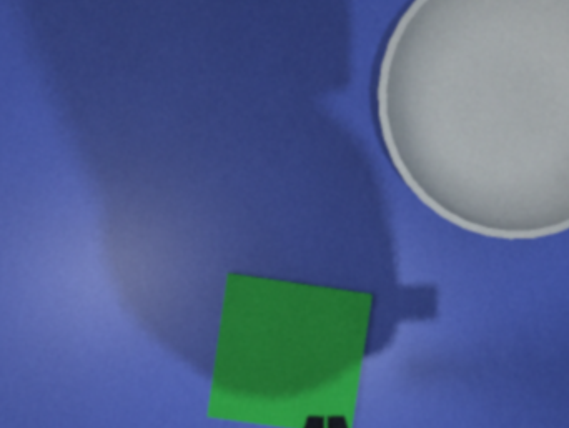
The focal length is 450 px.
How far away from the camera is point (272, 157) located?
205 millimetres

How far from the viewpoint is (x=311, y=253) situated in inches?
7.96

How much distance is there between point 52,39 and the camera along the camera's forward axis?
216mm

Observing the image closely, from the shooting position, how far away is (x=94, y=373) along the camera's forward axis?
0.208 meters

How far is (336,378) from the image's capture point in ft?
0.640

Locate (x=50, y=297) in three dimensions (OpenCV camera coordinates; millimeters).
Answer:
(-103, 38, 211)

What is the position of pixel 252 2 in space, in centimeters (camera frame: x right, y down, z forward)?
(-1.3, -9.2, 20.9)

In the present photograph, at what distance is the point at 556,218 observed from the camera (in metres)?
0.172

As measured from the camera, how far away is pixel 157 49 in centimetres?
21.2

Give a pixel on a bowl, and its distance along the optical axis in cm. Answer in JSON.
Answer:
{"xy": [518, 95], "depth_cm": 19.3}

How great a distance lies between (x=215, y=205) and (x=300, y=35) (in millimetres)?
84

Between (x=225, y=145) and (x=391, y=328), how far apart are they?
11.0 cm

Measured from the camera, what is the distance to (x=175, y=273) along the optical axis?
0.207 meters

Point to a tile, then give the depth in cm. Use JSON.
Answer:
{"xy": [288, 352], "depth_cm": 19.7}
